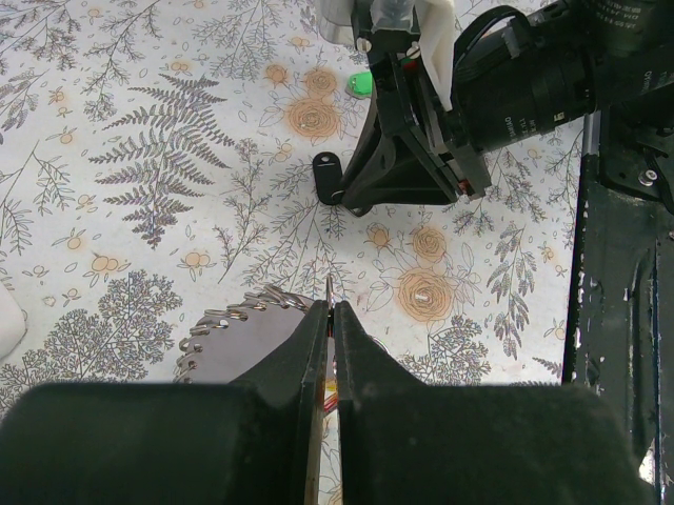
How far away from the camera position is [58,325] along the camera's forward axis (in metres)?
0.252

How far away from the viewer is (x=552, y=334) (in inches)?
11.53

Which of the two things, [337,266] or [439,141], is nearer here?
[439,141]

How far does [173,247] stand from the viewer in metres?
0.281

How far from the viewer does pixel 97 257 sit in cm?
27.1

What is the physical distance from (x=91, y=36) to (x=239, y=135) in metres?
0.160

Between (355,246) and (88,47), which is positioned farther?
(88,47)

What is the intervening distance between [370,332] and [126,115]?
0.250 meters

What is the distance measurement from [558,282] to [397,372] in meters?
0.274

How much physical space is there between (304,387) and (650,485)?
30.2 centimetres

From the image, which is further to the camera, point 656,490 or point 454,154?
point 656,490

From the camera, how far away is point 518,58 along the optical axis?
19.0 cm

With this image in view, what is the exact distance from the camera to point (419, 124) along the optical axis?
198mm

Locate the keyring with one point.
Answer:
(329, 293)

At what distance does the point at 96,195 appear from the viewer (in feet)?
0.944

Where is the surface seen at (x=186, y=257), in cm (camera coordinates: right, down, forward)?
(-10.4, 0.0, 27.9)

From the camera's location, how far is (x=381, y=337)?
27.6 centimetres

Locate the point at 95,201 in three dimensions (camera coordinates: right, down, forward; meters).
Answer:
(-0.172, -0.040, 0.286)

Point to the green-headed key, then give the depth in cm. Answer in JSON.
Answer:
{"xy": [360, 83], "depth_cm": 35.3}
